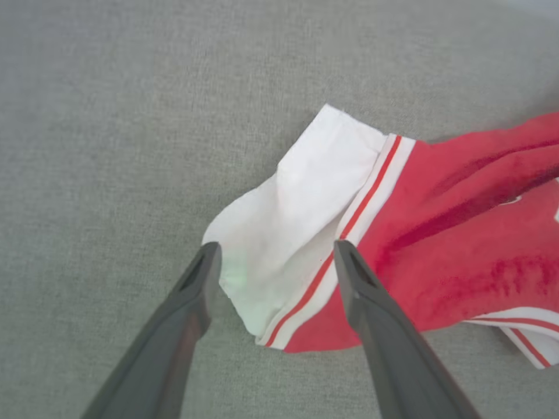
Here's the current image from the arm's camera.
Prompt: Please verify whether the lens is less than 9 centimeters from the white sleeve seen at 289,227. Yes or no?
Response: no

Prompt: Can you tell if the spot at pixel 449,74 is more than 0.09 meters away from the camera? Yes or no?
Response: yes

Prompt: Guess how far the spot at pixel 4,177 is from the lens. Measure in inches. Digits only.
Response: 7

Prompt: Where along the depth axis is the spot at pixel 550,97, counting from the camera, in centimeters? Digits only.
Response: 23

